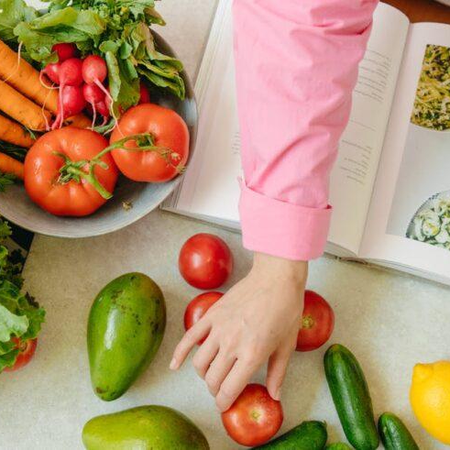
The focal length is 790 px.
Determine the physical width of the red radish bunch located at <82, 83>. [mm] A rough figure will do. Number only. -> 101
